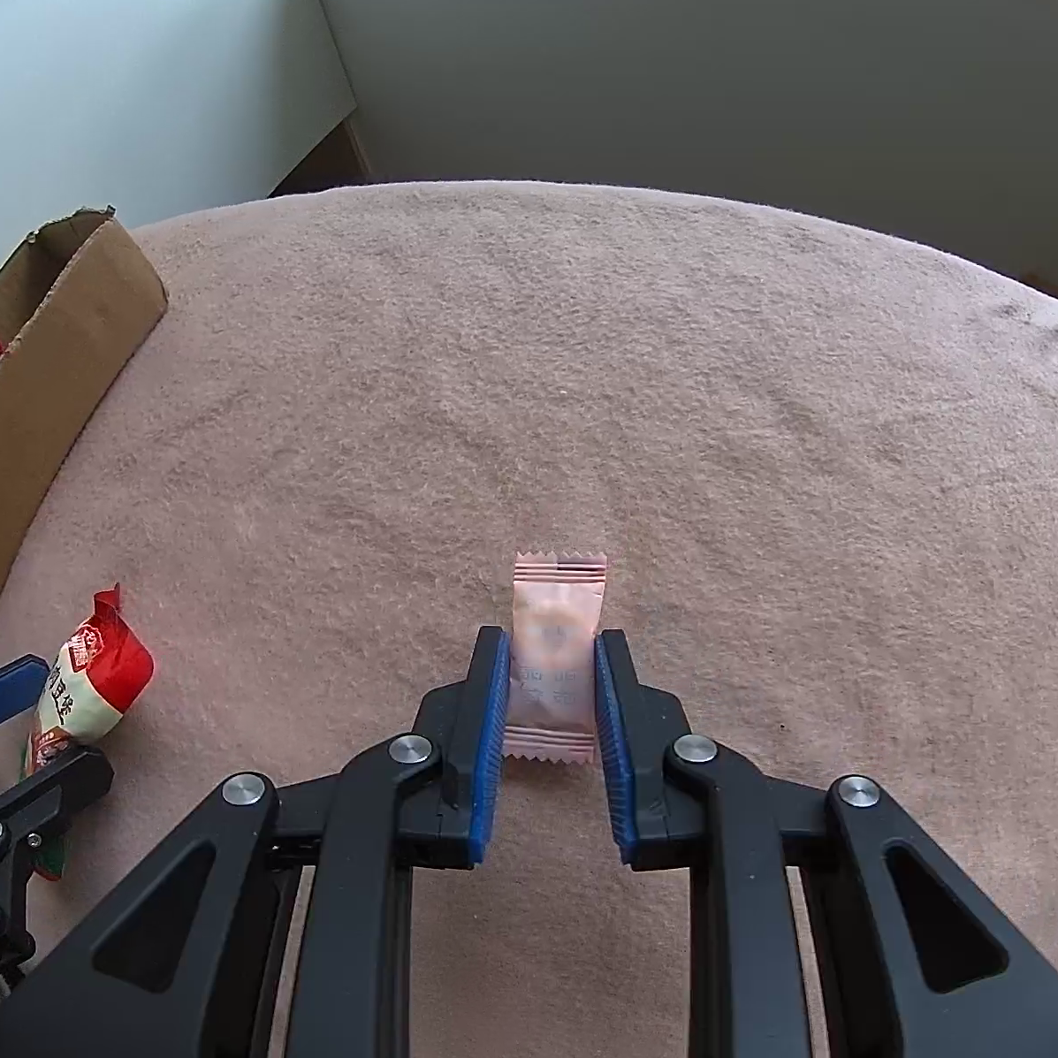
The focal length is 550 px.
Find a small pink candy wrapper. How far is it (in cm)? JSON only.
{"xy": [555, 656], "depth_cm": 11.9}
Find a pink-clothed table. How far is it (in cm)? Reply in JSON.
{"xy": [719, 408], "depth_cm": 15.3}
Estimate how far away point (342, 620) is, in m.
0.140
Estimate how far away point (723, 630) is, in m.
0.128
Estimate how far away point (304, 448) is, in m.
0.165
